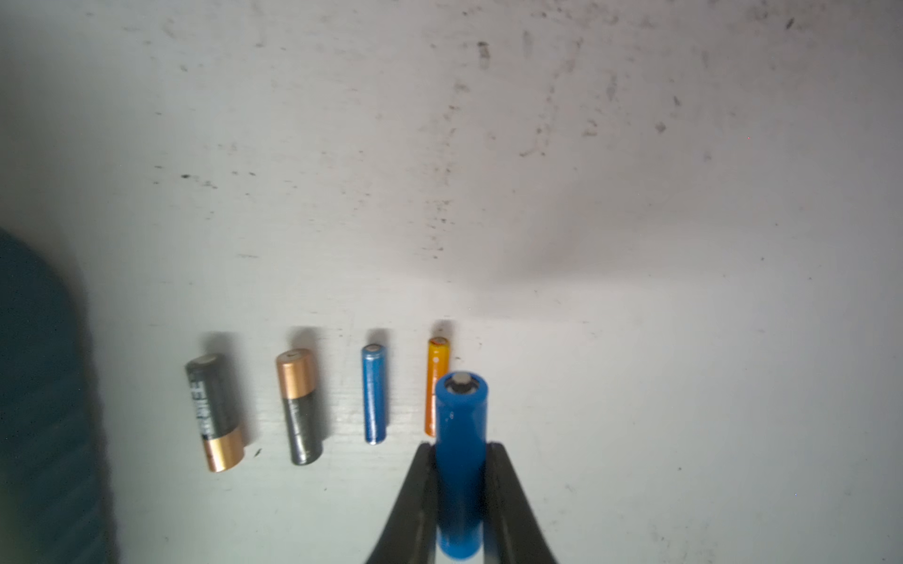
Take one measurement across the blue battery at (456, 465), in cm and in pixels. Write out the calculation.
Actual size ≈ 1.2 cm
Opposite edges: (437, 465), (484, 465)
Size in the image = 484 − 437 = 47 px
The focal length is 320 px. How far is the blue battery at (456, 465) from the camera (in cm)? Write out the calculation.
Distance from the camera = focal length × actual size / size in the image = 320 × 1.2 / 47 = 8.2 cm
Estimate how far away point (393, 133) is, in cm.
12.9
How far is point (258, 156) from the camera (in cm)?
12.8
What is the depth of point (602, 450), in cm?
16.6
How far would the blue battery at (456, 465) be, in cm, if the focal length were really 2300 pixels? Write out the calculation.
Distance from the camera = focal length × actual size / size in the image = 2300 × 1.2 / 47 = 58.7 cm
